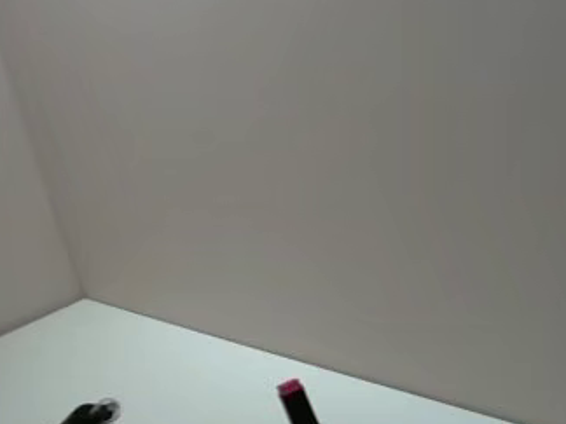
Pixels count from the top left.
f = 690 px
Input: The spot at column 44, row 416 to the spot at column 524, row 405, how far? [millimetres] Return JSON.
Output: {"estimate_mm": 484}
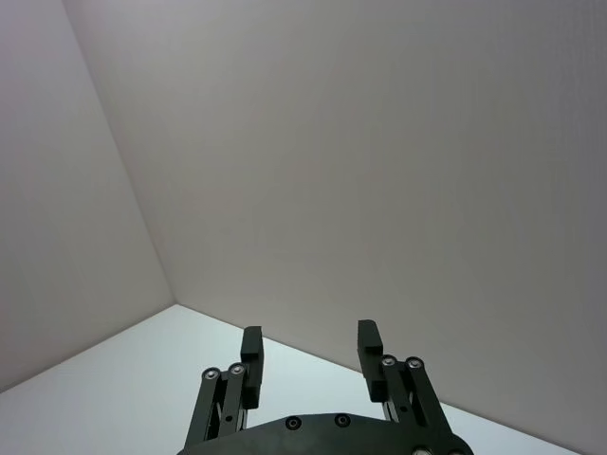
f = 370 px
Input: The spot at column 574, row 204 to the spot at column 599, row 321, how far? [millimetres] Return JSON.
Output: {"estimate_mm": 94}
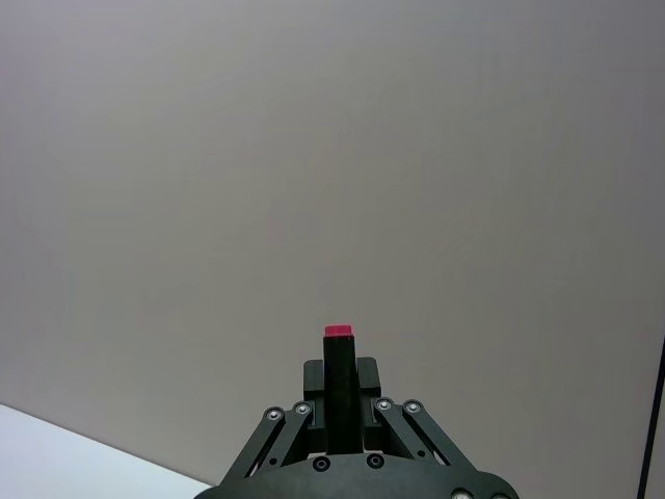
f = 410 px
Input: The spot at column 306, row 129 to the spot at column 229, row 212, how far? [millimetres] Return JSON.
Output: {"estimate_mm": 114}
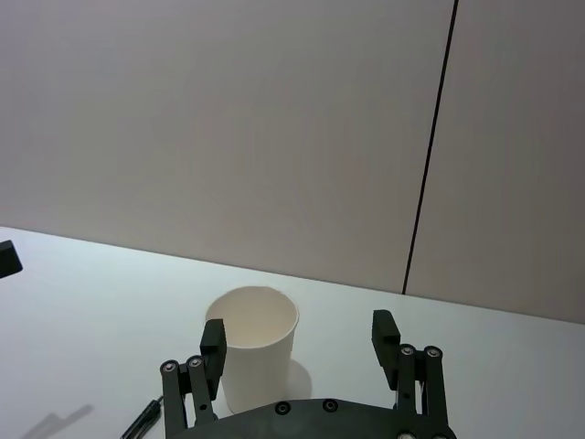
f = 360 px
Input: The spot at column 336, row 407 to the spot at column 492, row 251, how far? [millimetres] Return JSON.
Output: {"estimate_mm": 443}
